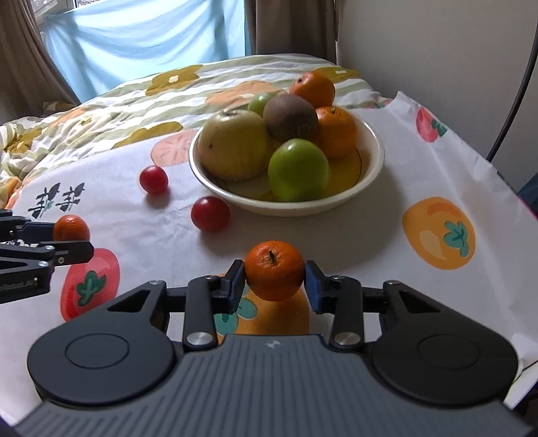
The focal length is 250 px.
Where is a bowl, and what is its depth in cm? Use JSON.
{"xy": [370, 149], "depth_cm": 24.7}
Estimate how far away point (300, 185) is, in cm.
19.4
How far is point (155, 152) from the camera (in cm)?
30.6
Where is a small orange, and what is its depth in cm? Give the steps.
Position in the image: (273, 264)
Opposite edges: (274, 240), (274, 301)
Span in the image = 301 - 240 = 61 px
Physical span ≈ 3.3 cm
Depth = focal length * physical span / span in the image = 250 * 3.3 / 61 = 13.5 cm
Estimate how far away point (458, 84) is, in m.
0.57
